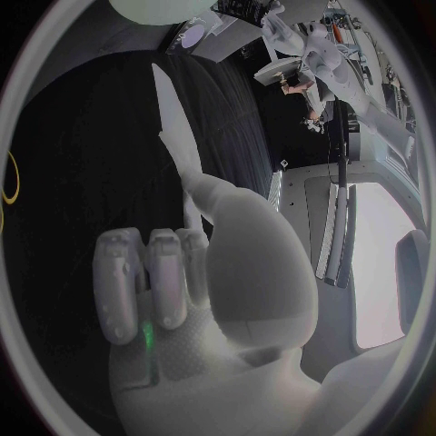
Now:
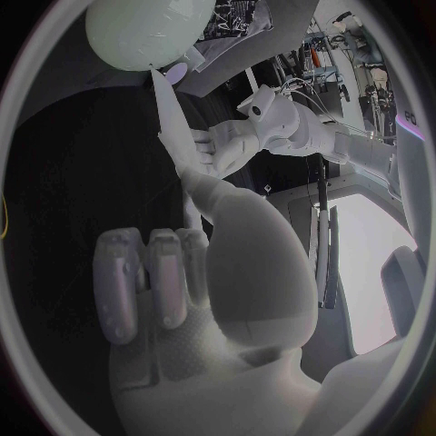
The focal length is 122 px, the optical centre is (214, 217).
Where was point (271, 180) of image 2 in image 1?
[288, 154]
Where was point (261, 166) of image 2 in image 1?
[278, 139]
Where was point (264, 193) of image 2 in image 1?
[280, 168]
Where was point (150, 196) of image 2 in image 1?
[166, 163]
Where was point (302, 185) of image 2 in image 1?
[321, 164]
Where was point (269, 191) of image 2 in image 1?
[285, 166]
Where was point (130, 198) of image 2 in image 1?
[145, 165]
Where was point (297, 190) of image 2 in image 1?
[315, 167]
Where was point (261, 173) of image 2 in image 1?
[278, 145]
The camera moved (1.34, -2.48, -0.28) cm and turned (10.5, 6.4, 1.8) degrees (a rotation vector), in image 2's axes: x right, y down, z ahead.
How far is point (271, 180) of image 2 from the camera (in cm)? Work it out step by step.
Match in image 1: (288, 154)
Lens distortion: too large to triangulate
Estimated depth: about 283.2 cm
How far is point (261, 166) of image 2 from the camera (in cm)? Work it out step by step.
Match in image 1: (278, 139)
Lens distortion: too large to triangulate
Estimated depth: about 277.2 cm
